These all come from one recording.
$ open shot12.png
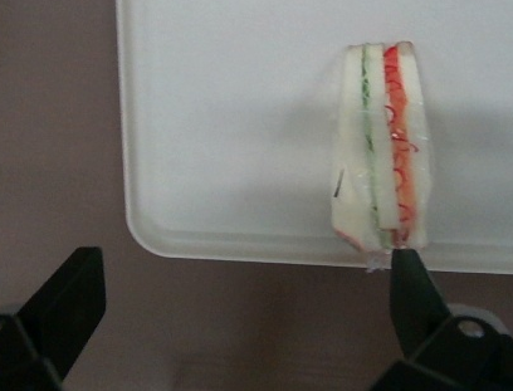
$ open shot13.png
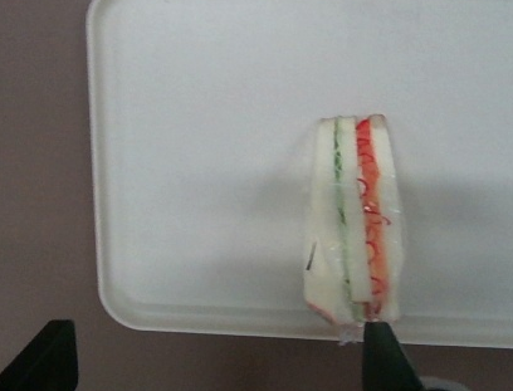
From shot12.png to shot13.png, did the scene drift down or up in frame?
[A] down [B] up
[A] down

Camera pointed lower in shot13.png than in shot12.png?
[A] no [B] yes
[A] no

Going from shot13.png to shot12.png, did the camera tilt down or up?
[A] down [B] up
[A] down

